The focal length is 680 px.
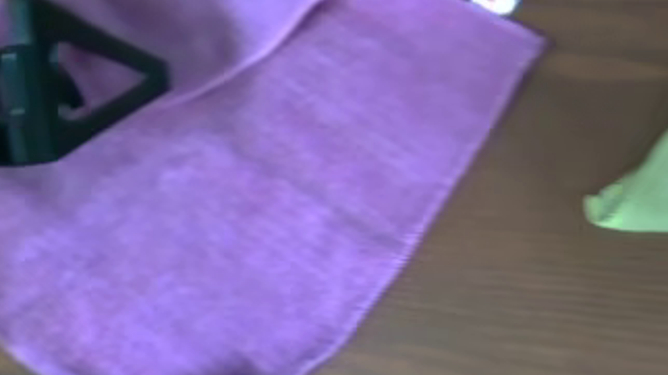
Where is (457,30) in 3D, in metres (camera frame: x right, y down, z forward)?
(0.071, -0.089, 0.389)

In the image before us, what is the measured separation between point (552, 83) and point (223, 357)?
234 mm

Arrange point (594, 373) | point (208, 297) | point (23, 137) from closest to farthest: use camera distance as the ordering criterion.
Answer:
point (23, 137), point (594, 373), point (208, 297)

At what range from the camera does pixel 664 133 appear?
0.360m

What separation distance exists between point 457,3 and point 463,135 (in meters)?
0.080

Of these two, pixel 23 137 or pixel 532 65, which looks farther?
pixel 532 65

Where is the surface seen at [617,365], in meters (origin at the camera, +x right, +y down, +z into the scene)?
(0.143, 0.090, 0.330)

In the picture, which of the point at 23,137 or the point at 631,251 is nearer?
the point at 23,137

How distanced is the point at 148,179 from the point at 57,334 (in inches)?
3.88

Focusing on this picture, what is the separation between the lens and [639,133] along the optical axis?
36.2 cm

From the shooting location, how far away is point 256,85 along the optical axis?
39.4cm

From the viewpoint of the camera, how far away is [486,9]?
0.390m

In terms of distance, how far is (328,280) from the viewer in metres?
0.357

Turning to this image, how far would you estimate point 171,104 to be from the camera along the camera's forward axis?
39.6 centimetres

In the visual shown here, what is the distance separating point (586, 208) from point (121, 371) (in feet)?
0.861

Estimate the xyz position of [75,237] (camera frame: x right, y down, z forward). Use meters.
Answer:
(-0.144, 0.028, 0.379)

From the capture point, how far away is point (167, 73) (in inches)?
12.68

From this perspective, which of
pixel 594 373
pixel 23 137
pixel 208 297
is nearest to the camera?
pixel 23 137

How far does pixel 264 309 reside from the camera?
356 mm

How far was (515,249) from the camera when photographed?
35.2cm

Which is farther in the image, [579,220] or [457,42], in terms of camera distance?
[457,42]

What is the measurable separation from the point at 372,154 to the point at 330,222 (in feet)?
0.146

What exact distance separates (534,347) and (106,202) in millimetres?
246
